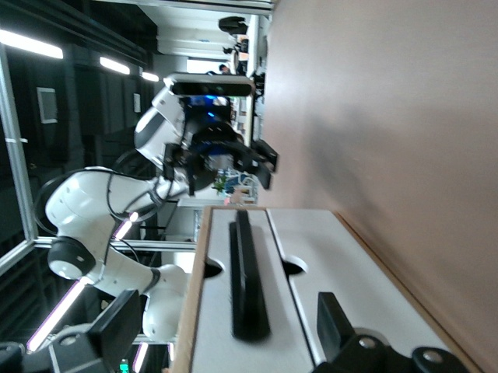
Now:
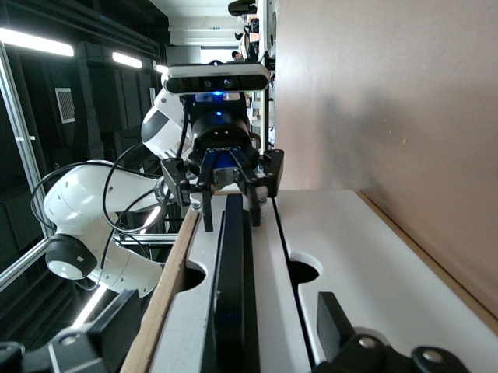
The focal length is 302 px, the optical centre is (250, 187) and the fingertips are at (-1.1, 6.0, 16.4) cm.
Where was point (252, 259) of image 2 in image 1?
[256, 259]
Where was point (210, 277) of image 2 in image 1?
[228, 270]
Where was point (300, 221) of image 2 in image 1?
[288, 233]
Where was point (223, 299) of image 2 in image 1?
[249, 280]
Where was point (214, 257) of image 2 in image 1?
[227, 255]
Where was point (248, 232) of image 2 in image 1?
[251, 238]
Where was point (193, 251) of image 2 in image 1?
[210, 250]
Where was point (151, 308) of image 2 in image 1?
[189, 291]
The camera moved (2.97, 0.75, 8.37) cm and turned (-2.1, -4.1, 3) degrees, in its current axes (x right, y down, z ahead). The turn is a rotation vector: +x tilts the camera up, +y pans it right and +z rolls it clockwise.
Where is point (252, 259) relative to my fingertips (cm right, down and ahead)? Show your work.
Same point in image 1: (256, 259)
Lens distortion: small
Corrected for the turn = (256, 259) rotated by (2.1, 4.1, -3) degrees = (281, 247)
Shift in x = 281 - 252 = 29 px
Pixels from centre = 281 - 250 = 31 px
Depth = (focal length × move right - pixels from centre × move ahead) / shift = (302 × 2.97 - 31 × 8.37) / 29 = (896.94 - 259.47) / 29 = 637.47 / 29 = 22.0 cm
Right of the camera = (x - centre x) × depth / focal length = (252 - 250) × 22.0 / 302 = 0.1 cm
Down from the camera = (y - centre y) × depth / focal length = (259 - 187) × 22.0 / 302 = 5.2 cm
From the fingertips = (right, down, depth) - fingertips = (0.1, 5.2, 22.0) - (-1.1, 6.0, 16.4) = (1.2, -0.8, 5.6) cm
If I closed now, would that point be between the fingertips? no
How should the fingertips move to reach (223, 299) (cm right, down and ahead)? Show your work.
Same point in image 1: (249, 280)
Lens distortion: small
Corrected for the turn = (249, 280) rotated by (2.1, 4.1, -3) degrees = (275, 268)
Shift in x = 275 - 223 = 52 px
Pixels from centre = 275 - 250 = 25 px
Depth = (focal length × move right - pixels from centre × move ahead) / shift = (302 × 2.97 - 25 × 8.37) / 52 = (896.94 - 209.25) / 52 = 687.69 / 52 = 13.2 cm
Right of the camera = (x - centre x) × depth / focal length = (223 - 250) × 13.2 / 302 = -1.2 cm
Down from the camera = (y - centre y) × depth / focal length = (299 - 187) × 13.2 / 302 = 4.9 cm
From the fingertips = (right, down, depth) - fingertips = (-1.2, 4.9, 13.2) - (-1.1, 6.0, 16.4) = (-0.1, -1.1, -3.2) cm
If I closed now, would that point be between the fingertips? maybe
